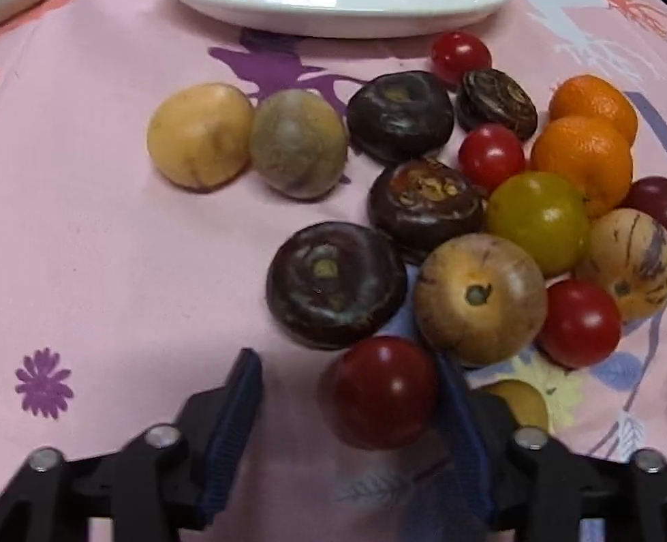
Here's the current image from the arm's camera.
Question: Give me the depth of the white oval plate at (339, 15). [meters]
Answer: 0.171 meters

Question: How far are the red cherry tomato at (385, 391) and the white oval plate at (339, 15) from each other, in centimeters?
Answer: 16.6 centimeters

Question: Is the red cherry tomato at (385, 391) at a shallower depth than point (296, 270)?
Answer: Yes

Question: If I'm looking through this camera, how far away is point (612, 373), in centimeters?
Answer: 12.9 centimeters

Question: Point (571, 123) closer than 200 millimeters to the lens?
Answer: Yes

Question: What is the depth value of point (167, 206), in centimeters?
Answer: 15.7 centimeters

